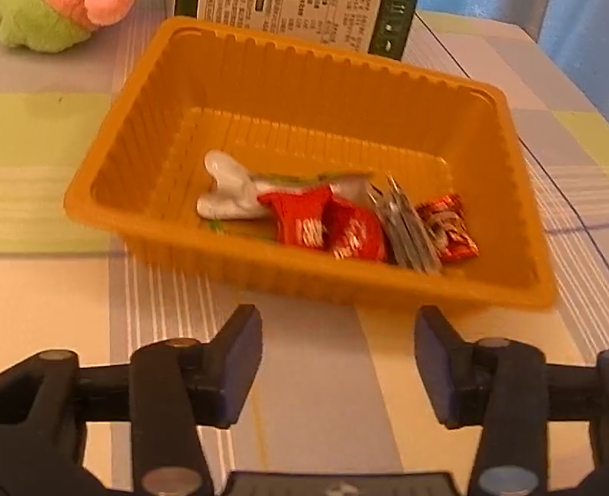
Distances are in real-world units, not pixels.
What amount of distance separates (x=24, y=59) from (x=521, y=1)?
2.115 feet

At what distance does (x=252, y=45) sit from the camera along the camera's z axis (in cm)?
41.2

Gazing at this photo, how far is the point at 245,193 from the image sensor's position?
1.191 feet

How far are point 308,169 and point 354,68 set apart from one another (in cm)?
8.5

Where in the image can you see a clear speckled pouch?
(407,226)

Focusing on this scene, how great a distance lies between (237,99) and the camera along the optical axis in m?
0.437

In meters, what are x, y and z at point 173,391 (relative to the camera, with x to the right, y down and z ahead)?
(-0.020, 0.022, 0.085)

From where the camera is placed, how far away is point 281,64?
0.419 meters

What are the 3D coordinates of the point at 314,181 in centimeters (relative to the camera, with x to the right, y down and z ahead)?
(0.7, -4.3, 36.9)

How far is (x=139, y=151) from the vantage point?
1.161 feet

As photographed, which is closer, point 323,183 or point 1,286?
point 1,286

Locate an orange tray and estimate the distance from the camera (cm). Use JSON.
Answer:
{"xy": [280, 92], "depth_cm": 43.2}

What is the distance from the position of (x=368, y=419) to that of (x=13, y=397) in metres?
0.243

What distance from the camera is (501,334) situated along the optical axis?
1.173 feet

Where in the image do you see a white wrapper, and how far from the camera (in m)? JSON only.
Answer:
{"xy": [234, 192], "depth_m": 0.362}

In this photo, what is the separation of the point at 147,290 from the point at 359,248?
129 mm

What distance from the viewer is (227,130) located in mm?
434

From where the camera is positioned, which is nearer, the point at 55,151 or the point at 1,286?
the point at 1,286

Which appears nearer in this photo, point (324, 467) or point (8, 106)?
point (324, 467)

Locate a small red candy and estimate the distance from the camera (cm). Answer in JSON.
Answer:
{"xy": [453, 226], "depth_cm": 38.6}

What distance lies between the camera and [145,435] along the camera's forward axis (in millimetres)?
73
